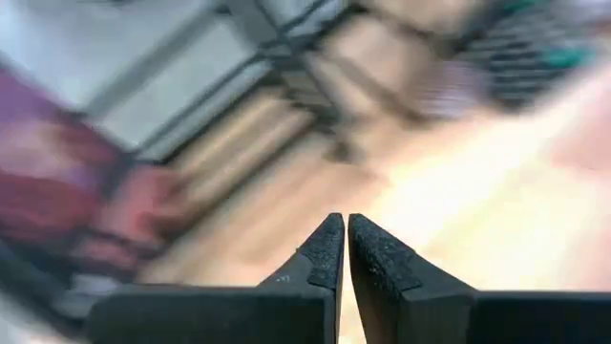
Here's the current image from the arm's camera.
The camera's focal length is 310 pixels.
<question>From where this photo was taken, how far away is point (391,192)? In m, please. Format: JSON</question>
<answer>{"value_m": 0.347}</answer>
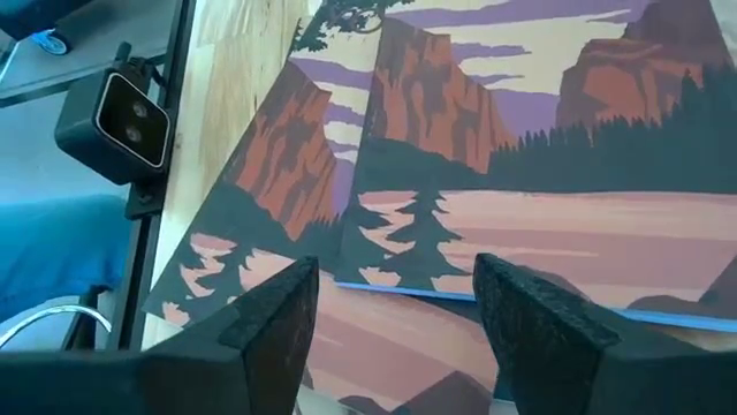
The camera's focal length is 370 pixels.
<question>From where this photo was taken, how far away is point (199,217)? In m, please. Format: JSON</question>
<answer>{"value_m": 0.196}</answer>
